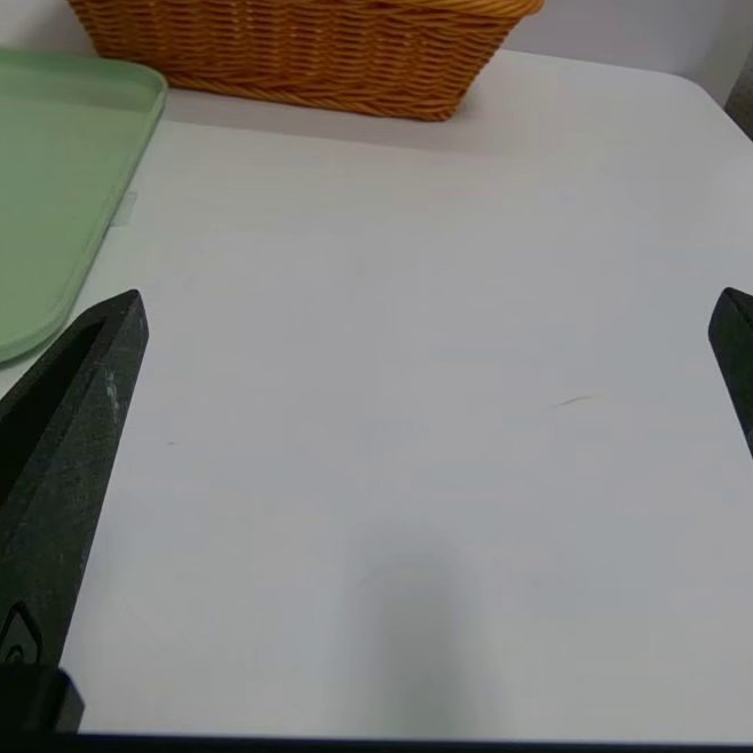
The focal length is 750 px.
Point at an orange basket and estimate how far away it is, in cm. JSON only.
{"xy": [300, 20], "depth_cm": 41.3}
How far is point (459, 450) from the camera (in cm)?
26.5
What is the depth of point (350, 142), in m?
0.436
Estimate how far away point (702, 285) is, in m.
0.370
